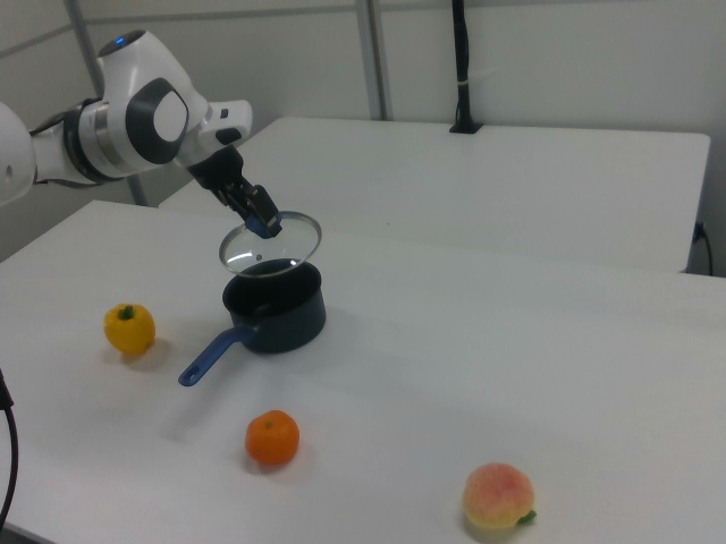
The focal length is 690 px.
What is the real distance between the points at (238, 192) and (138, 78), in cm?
22.4
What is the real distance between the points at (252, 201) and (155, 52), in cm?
23.7
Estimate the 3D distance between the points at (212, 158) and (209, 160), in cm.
0.6
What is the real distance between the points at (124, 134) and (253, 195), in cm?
22.4
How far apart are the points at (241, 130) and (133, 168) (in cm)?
15.7
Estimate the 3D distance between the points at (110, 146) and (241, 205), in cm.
24.2
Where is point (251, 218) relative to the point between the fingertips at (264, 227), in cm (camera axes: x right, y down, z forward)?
-2.4, -1.6, 1.4
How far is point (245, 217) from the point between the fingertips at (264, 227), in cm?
3.7
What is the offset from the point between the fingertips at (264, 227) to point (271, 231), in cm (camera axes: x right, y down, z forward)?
1.5, 0.9, -3.4
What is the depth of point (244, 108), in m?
0.947
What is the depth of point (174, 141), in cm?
84.7
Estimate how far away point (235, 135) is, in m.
0.934
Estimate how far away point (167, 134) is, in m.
0.837
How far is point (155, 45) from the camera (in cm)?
86.3
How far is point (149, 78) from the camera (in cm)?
84.6
